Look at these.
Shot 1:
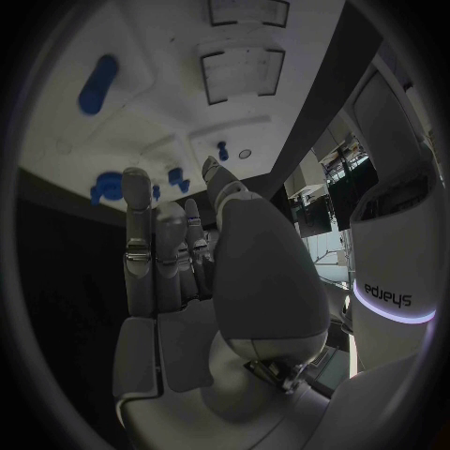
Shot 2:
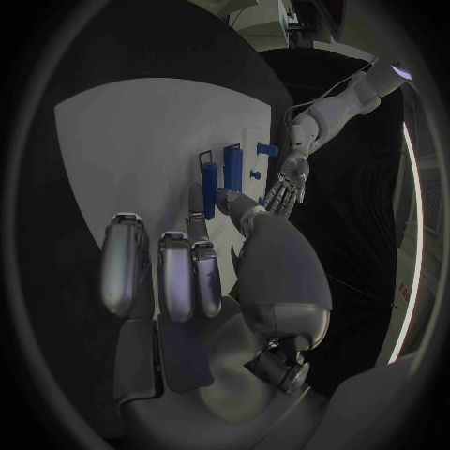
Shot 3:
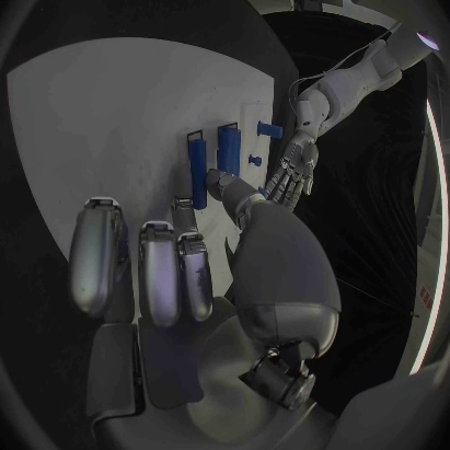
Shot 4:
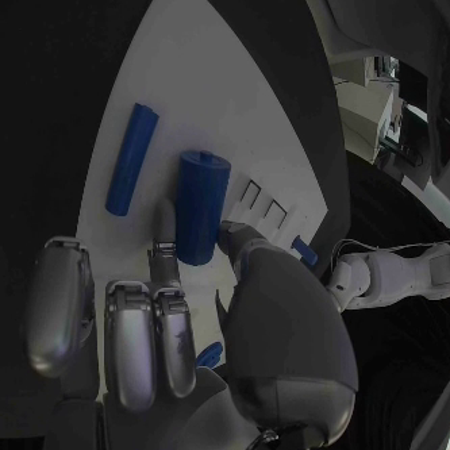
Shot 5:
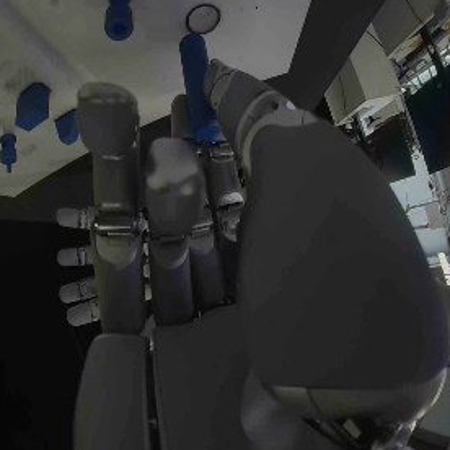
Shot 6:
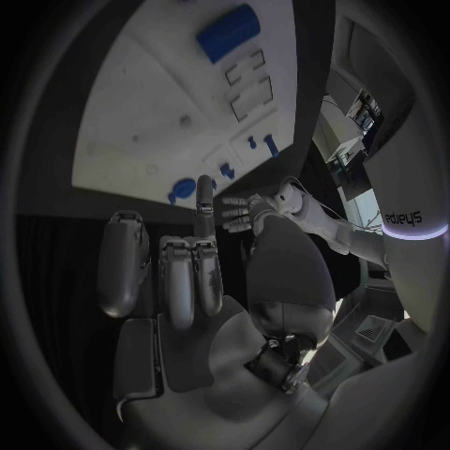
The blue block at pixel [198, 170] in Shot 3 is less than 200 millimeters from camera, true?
yes
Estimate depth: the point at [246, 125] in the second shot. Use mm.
208 millimeters
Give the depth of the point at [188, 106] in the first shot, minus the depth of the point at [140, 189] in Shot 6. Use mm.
-134 millimeters
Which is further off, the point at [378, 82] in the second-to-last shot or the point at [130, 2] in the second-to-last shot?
the point at [378, 82] in the second-to-last shot
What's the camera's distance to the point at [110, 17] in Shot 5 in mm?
72 millimeters
